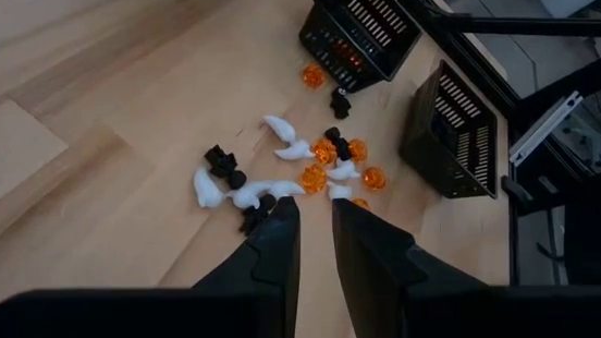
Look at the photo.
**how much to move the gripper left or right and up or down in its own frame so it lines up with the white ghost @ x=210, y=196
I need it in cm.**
It's 6.4 cm left and 5.4 cm down in the gripper's frame.

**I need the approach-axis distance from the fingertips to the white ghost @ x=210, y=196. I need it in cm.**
Something like 11.8 cm.

